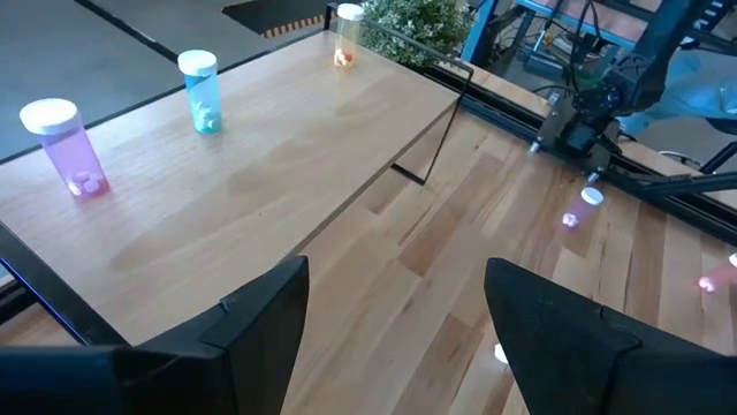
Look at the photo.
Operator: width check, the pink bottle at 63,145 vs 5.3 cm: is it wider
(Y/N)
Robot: N.
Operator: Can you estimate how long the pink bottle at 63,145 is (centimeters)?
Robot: 6.5 cm.
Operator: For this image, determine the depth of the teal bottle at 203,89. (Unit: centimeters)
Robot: 28.7 cm.
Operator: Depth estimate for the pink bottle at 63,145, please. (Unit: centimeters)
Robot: 22.1 cm.
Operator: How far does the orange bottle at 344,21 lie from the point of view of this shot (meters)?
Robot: 0.393 m.
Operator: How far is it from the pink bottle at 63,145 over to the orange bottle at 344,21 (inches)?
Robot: 11.1 in.
